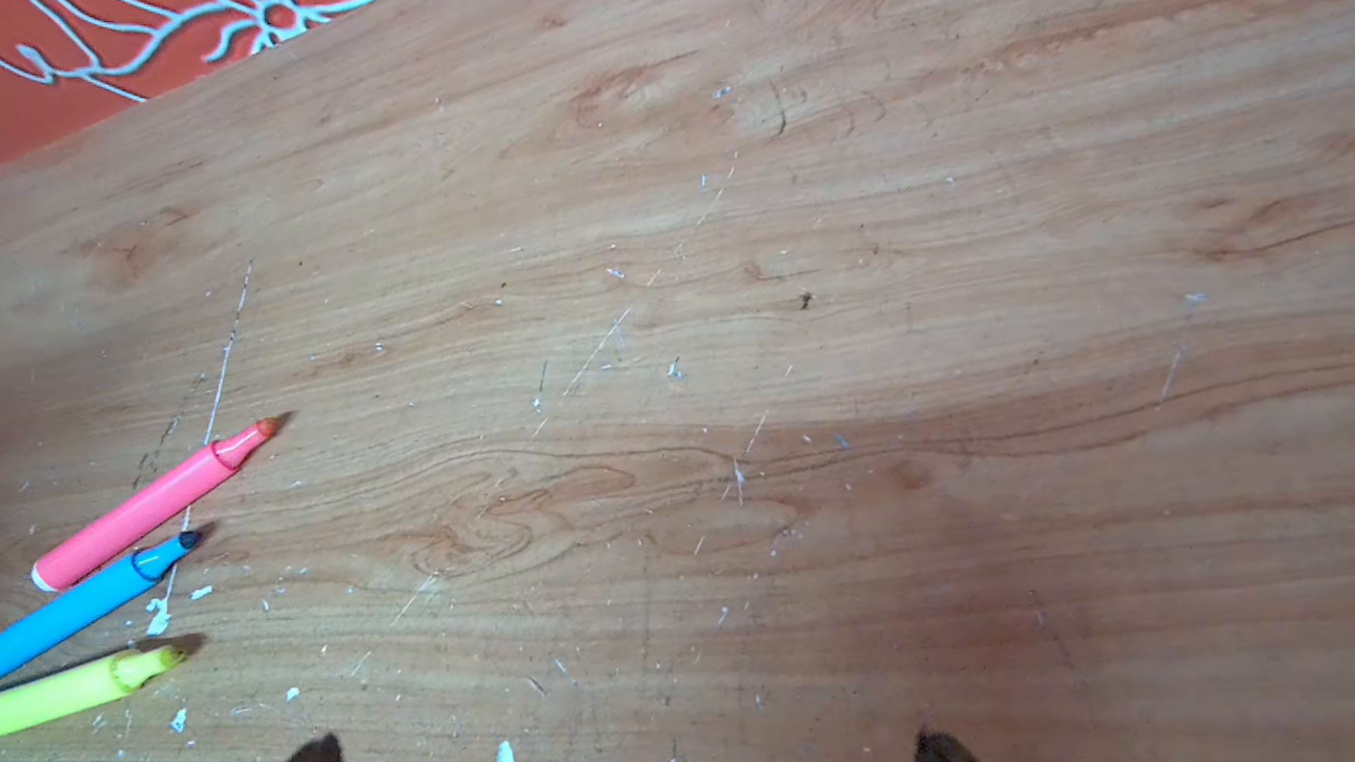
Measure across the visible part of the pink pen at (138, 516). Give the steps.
True size ≈ 12.3 cm
Opposite edges: (36, 586), (279, 421)
Size in pixels = sqrt((279 - 36)^2 + (586 - 421)^2) = 294 px
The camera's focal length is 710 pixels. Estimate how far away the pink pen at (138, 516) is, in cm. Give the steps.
Distance = focal length * true size / size in pixels = 710 * 12.3 / 294 = 29.7 cm
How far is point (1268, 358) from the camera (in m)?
0.169
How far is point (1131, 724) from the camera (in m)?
0.148
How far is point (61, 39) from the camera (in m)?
0.531
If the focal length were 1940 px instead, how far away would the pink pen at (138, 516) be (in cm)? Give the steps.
Distance = focal length * true size / size in pixels = 1940 * 12.3 / 294 = 81.2 cm
